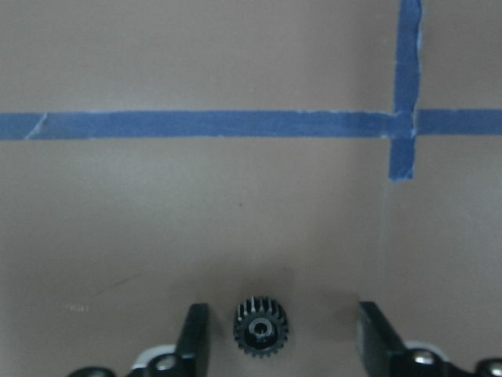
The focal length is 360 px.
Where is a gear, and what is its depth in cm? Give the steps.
Pixel: (260, 323)
Edges: (261, 297), (261, 356)
Size in pixels = 356 − 297 = 59 px
Physical size ≈ 2.3 cm
Depth = focal length × physical size ÷ size in pixels = 360 × 2.3 ÷ 59 = 14.0 cm
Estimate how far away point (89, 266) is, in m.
0.15
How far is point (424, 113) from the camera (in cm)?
14.0
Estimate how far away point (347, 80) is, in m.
0.14
